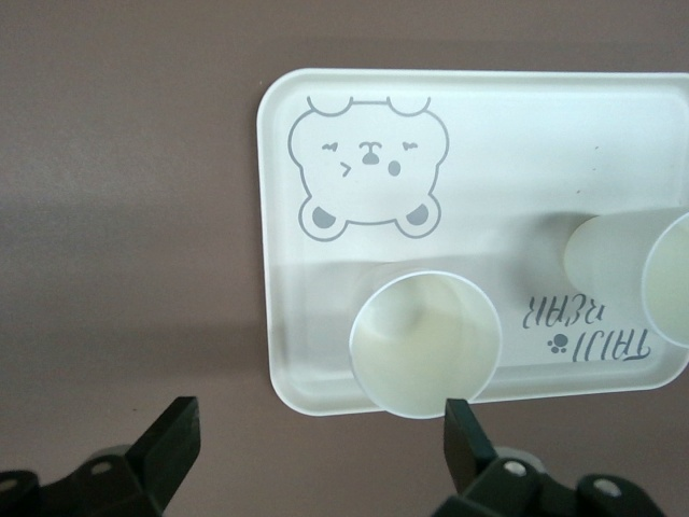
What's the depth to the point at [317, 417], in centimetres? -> 29.4 centimetres
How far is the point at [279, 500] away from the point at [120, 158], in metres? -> 0.257 metres
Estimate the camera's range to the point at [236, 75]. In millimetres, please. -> 254 millimetres
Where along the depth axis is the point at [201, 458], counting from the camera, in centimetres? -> 28.9 centimetres
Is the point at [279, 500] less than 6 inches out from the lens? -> nope
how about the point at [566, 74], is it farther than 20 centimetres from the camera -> yep
